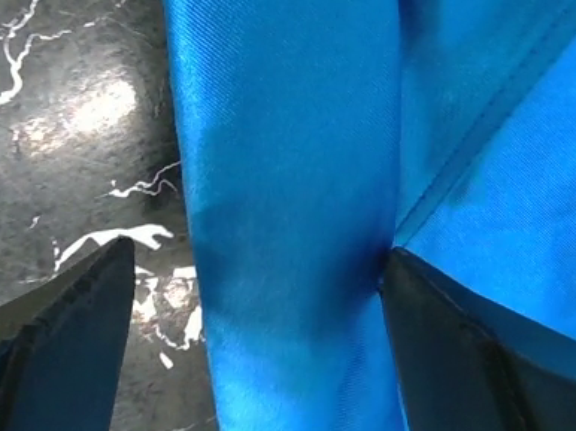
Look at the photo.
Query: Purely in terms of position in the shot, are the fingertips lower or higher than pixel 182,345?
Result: higher
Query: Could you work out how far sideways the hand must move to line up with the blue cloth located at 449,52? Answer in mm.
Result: right 47 millimetres
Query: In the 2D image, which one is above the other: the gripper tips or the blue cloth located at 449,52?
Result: the blue cloth located at 449,52
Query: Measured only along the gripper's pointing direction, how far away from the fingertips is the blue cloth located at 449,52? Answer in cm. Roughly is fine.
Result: 3 centimetres
